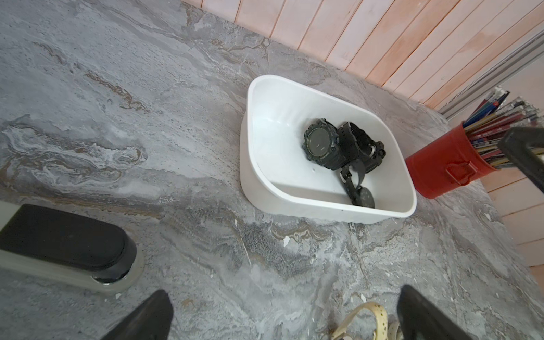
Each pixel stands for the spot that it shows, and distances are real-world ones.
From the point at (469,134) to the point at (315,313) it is 35.1 centimetres.
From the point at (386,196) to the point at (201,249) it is 26.1 centimetres.
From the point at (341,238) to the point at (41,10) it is 43.2 centimetres.
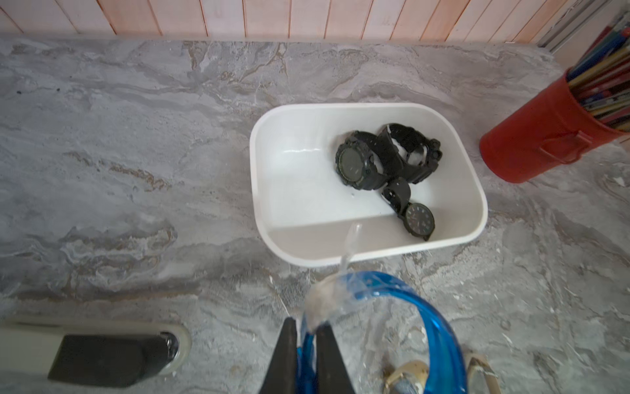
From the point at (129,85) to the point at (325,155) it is 27.6 centimetres.
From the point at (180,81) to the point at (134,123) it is 8.3 centimetres.
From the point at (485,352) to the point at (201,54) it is 51.5 centimetres.
